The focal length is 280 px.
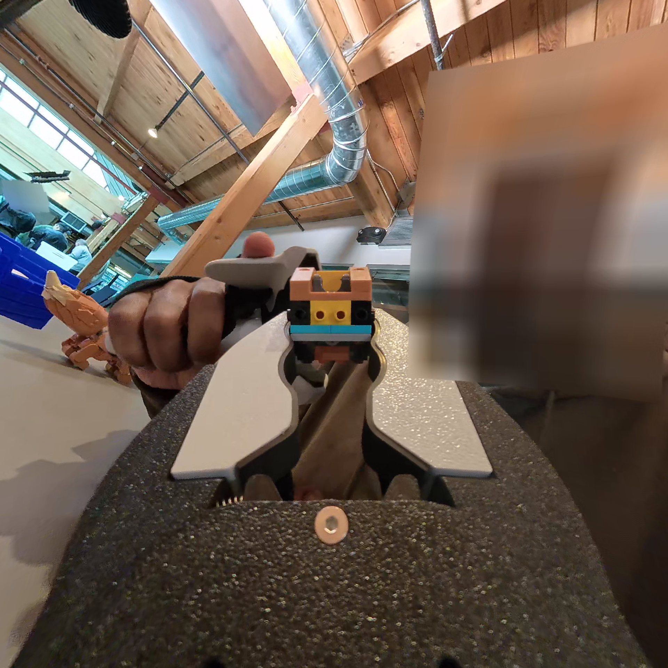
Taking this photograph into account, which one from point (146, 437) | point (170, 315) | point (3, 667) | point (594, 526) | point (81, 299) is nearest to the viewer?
point (146, 437)

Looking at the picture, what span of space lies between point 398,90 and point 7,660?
9.914ft

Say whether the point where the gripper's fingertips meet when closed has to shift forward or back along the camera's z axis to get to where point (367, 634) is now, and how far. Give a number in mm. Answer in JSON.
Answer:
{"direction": "back", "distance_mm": 106}

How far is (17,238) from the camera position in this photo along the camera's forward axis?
3.97 m

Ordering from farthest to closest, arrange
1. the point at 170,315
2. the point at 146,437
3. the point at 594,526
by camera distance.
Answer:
the point at 594,526, the point at 170,315, the point at 146,437

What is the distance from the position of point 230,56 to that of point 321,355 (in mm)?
2574

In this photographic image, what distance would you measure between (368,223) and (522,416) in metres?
3.25

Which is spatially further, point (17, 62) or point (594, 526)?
point (17, 62)

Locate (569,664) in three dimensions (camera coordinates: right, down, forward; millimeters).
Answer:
(31, 43, 36)

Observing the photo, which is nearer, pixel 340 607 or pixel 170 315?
pixel 340 607

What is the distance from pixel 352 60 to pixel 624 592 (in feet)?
8.77

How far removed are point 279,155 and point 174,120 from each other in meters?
3.27

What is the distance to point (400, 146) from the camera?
2615 mm

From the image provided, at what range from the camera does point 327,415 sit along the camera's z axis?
15.45 inches

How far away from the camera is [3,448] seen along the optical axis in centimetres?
18.5

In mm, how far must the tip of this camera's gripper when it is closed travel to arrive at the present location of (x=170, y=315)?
108

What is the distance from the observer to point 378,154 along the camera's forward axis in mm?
2638

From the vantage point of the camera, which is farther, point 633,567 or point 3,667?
point 633,567

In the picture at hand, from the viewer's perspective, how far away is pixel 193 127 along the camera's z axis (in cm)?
385.2

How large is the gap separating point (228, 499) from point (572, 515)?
71 mm

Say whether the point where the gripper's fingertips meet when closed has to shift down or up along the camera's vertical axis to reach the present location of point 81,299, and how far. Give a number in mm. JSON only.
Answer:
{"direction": "up", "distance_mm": 41}

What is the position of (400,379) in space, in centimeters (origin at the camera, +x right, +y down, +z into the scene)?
(2.0, 1.4, 8.7)

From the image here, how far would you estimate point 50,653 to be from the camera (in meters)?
0.04

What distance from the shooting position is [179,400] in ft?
0.26

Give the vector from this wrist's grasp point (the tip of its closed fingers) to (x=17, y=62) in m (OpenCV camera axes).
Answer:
(-4.428, -3.782, 3.774)

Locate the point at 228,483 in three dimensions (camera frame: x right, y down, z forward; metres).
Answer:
(-0.023, 0.033, 0.062)

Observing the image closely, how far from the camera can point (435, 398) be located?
8.0 cm
